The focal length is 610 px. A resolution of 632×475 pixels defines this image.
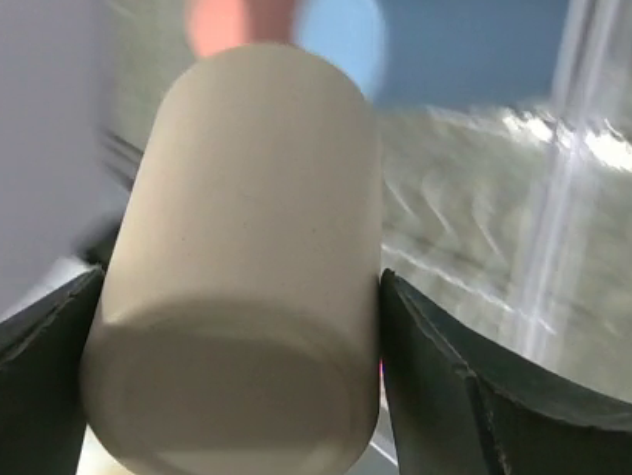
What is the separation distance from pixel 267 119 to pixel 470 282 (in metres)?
0.34

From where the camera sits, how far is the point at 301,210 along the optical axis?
12.2 centimetres

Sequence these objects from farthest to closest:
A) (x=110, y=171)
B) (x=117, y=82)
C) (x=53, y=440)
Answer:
(x=110, y=171), (x=117, y=82), (x=53, y=440)

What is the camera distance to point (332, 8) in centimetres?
26.7

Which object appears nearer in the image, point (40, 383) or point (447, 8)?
point (40, 383)

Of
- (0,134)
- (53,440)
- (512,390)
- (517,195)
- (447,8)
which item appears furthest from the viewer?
(0,134)

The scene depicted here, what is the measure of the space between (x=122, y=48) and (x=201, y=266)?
0.74m

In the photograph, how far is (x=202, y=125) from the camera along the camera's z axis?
135 mm

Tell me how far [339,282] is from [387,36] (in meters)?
0.17

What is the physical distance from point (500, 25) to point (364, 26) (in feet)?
0.23

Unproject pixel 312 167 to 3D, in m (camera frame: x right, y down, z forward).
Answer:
(-0.001, -0.015, 0.131)

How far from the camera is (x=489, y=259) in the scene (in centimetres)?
43.3

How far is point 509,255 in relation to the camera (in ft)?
1.38

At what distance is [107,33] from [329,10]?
0.62 m

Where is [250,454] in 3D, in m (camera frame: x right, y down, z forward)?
(-0.013, 0.043, 0.121)

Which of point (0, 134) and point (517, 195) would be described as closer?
point (517, 195)

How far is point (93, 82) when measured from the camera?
80.3cm

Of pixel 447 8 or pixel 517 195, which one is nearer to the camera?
pixel 447 8

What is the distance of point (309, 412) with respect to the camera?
0.12 m

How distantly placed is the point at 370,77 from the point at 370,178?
127mm

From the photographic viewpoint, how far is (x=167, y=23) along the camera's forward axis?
0.67 m

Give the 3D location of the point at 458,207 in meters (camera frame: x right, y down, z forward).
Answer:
(0.100, -0.022, 0.440)

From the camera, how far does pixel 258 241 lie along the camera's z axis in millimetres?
112
